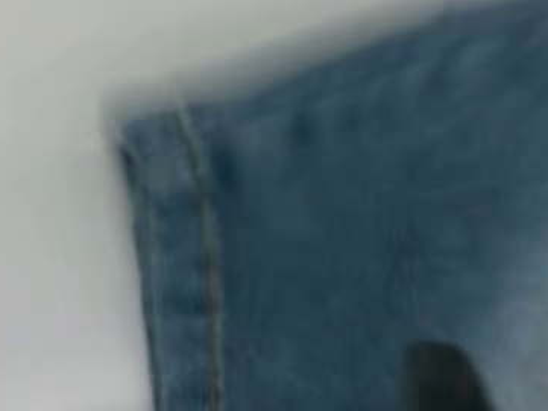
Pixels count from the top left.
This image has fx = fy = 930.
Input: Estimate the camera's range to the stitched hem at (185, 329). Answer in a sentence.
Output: Measured from the camera, the stitched hem at (185, 329) is 24.2 centimetres away.
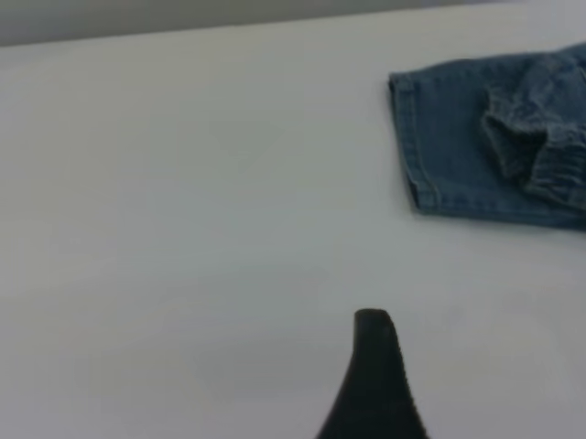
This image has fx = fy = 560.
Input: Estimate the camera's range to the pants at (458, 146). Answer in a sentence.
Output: Measured from the camera, the pants at (458, 146) is 55.9 centimetres away.
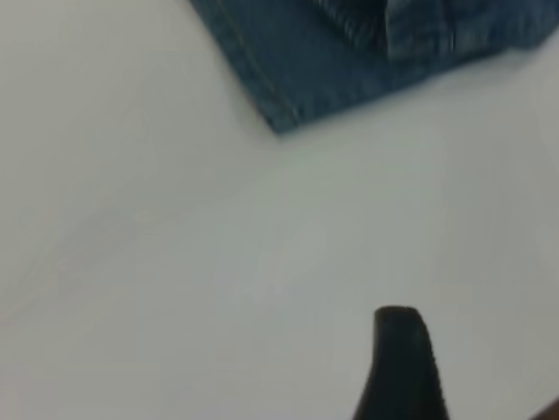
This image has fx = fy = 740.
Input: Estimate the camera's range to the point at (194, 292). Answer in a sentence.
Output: Measured from the camera, the point at (194, 292) is 50.7 centimetres away.
